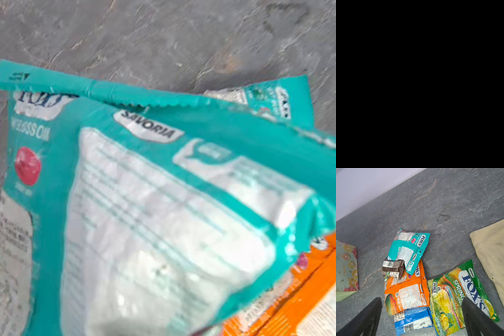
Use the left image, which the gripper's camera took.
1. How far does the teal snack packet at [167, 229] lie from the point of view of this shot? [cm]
9.4 centimetres
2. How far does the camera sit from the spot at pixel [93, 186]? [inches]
4.0 inches
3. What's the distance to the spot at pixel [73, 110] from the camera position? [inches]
4.6 inches
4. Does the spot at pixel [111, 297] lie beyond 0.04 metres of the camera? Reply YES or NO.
YES
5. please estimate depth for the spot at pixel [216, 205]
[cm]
9.6 centimetres
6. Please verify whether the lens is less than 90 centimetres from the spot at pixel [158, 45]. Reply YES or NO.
YES
